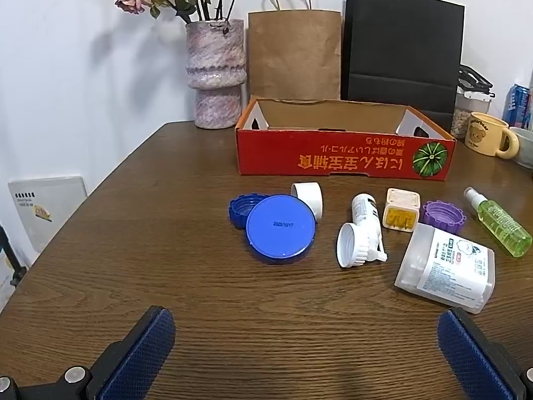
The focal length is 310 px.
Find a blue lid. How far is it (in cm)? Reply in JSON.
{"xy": [280, 228], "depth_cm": 28.5}
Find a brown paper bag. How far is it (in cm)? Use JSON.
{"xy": [295, 47], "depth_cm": 59.2}
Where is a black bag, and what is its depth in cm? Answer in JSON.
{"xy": [401, 49], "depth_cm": 55.7}
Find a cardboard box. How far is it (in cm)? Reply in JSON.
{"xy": [317, 138], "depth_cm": 41.4}
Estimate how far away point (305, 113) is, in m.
0.61
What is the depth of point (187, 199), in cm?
38.3
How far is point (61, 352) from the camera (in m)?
0.18
